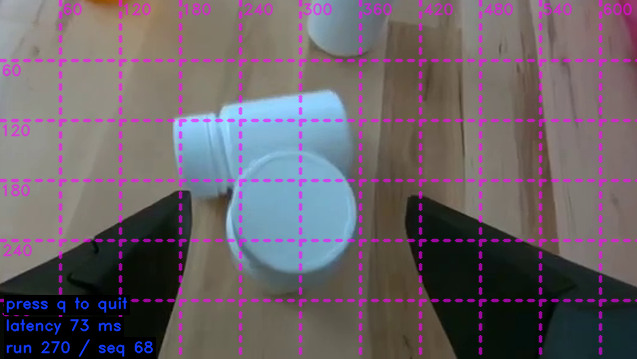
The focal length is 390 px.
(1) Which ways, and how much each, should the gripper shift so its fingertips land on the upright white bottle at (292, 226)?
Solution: left 0.2 inches; down 0.0 inches; back 0.2 inches
